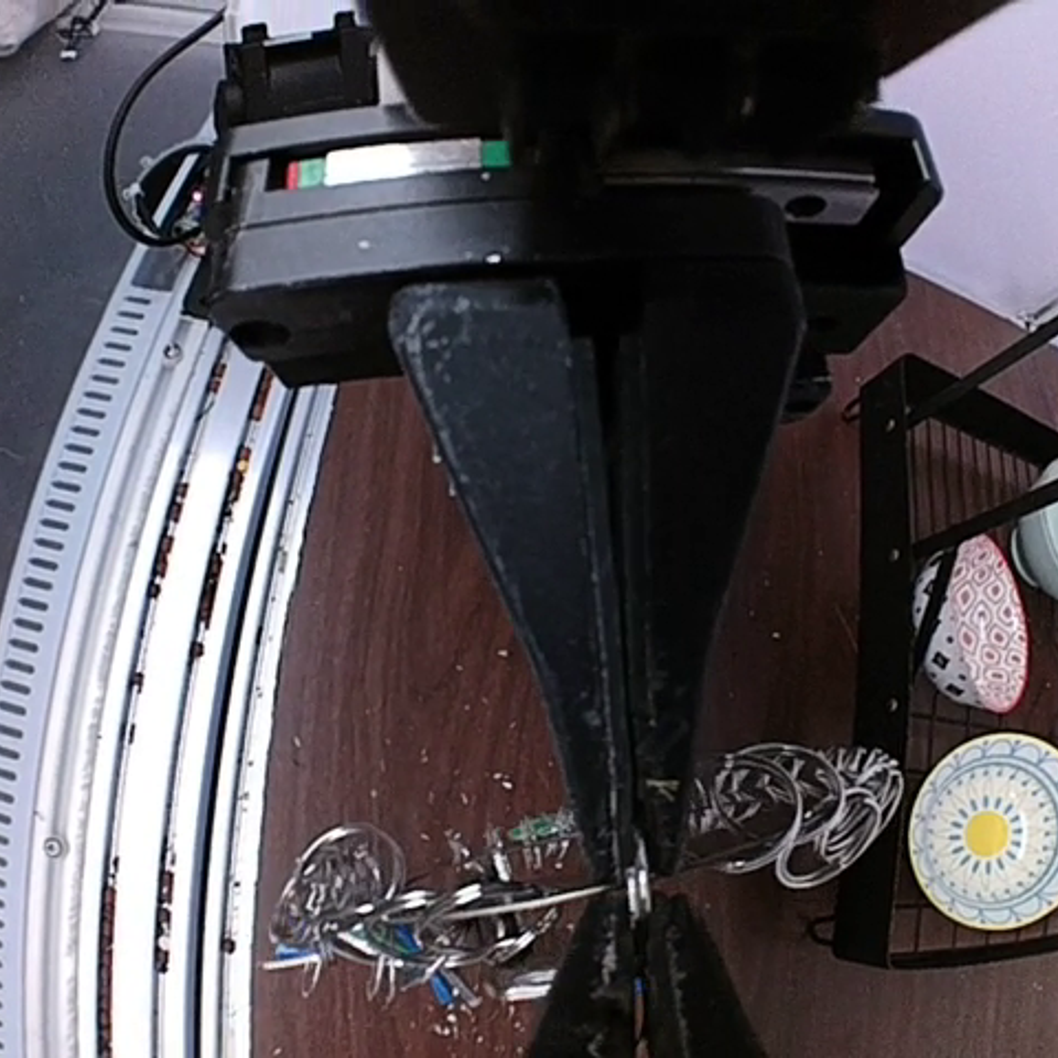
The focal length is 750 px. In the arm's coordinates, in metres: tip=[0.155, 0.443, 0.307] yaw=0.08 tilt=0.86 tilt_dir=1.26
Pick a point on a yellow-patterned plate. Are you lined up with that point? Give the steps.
Yellow-patterned plate: at (1003, 821)
Where the gripper would land if lowered straight down: (641, 924)
Error right in the picture ≈ 0.369 m
Error up in the picture ≈ -0.017 m (measured parallel to the ground, though from here the point appears above the landing spot)
Picture right, in the arm's axes = (cos(yaw), sin(yaw)) = (cos(0.08), sin(0.08)) = (0.997, 0.080)
Picture up, in the arm's axes = (-sin(yaw), cos(yaw)) = (-0.080, 0.997)
Move = error right · picture right + error up · picture up = 0.369 · (0.997, 0.080) + (-0.017) · (-0.080, 0.997) = (0.369, 0.013) m
Target = tip + move = (0.155, 0.443) + (0.369, 0.013) = (0.524, 0.456) m
Distance to move = √(0.369² + 0.013²) = 0.369 m
Lined up (within 0.02 m)? 0.369 ≥ 0.02, so no
